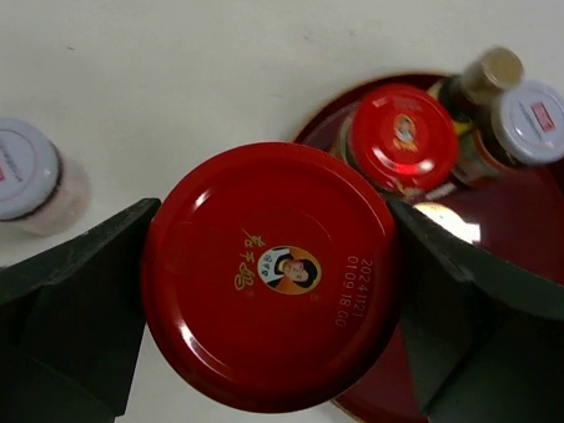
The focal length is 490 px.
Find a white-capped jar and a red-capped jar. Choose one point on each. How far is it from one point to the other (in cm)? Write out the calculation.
White-capped jar: at (3, 174), depth ≈ 28.5 cm
Red-capped jar: at (396, 137), depth ≈ 28.4 cm
Gap across the image ≈ 23.3 cm
Depth gap = 28.5 - 28.4 = 0.1 cm
Straight-line distance = √(gap across the image² + depth gap²) = √(23.3² + 0.1²) = 23.3 cm
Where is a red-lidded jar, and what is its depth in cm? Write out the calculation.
Pixel: (271, 256)
Edges: (271, 142), (271, 412)
Apparent span = 412 - 142 = 270 px
Real span ≈ 6.5 cm
Distance = focal length × real span / apparent span = 490 × 6.5 / 270 = 11.8 cm
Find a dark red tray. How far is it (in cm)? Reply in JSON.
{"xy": [538, 217], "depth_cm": 43.8}
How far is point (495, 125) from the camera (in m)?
0.352
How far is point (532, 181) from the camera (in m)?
0.446
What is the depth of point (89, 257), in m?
0.098
